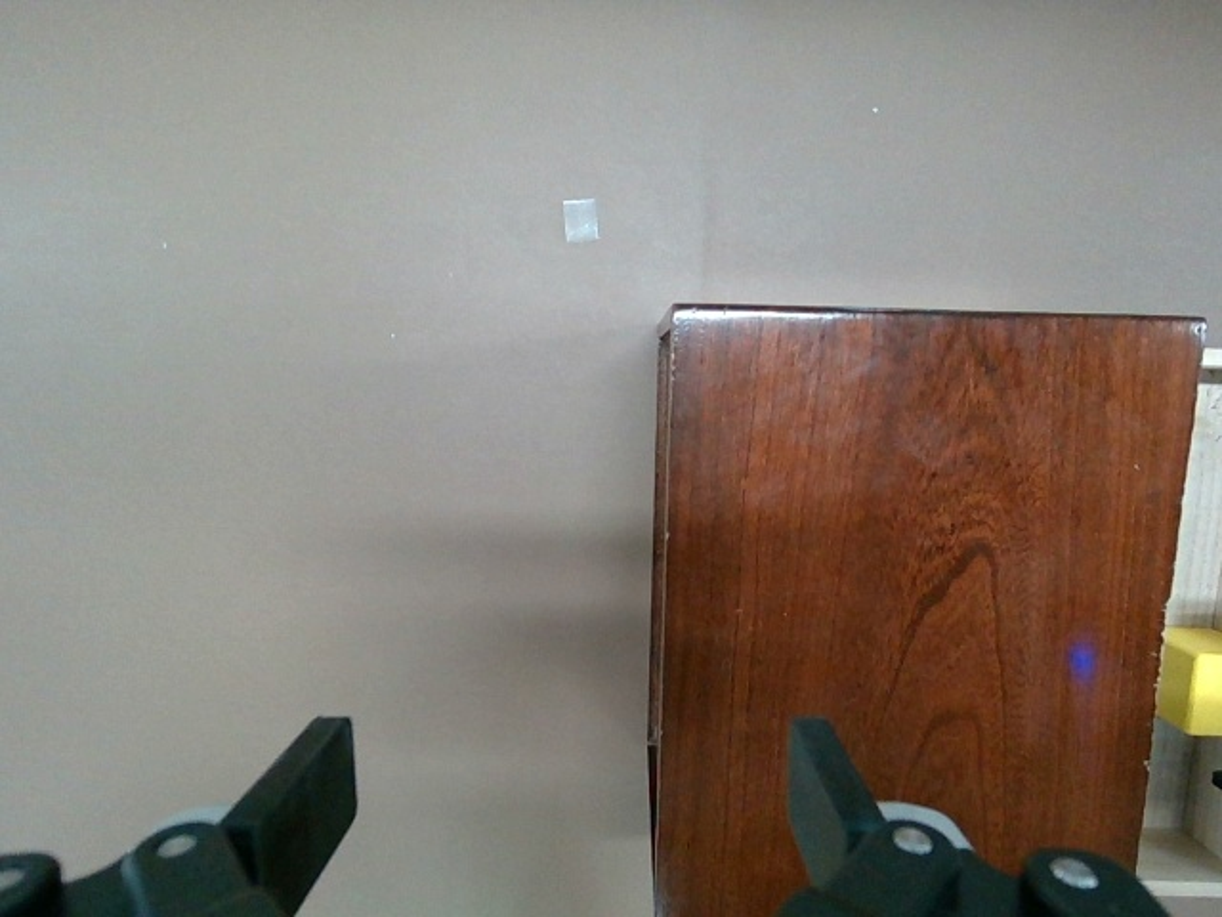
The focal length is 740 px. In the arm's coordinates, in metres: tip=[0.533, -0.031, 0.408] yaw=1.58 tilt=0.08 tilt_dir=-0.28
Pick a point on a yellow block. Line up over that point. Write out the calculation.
Yellow block: pixel (1190, 682)
Spot straight below the gripper: (616, 459)
Error right in the image: about 0.333 m
Error up in the image: about -0.110 m
Image right, in the arm's axes = (cos(yaw), sin(yaw)) = (cos(1.58), sin(1.58)) = (-0.009, 1.000)
Image up, in the arm's axes = (-sin(yaw), cos(yaw)) = (-1.000, -0.009)
Move = error right * image right + error up * image up = 0.333 * (-0.009, 1.000) + (-0.110) * (-1.000, -0.009) = (0.107, 0.334) m
New position = tip + move = (0.533, -0.031) + (0.107, 0.334) = (0.640, 0.303) m
Distance to move = sqrt(0.107^2 + 0.334^2) = 0.351 m
Lined up to begin with (within 0.02 m)? 0.351 >= 0.02, so no
